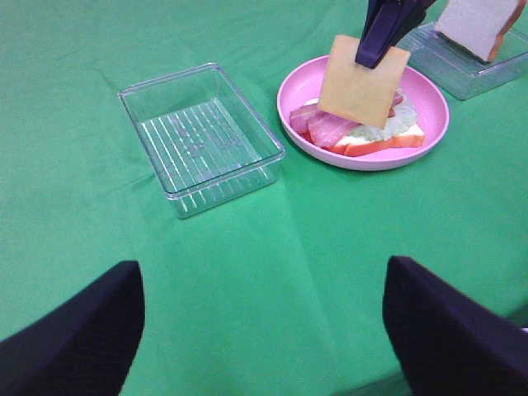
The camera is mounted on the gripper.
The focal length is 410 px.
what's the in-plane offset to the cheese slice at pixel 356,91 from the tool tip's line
Right 0.109 m / up 0.004 m
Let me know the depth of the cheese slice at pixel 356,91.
0.452 m
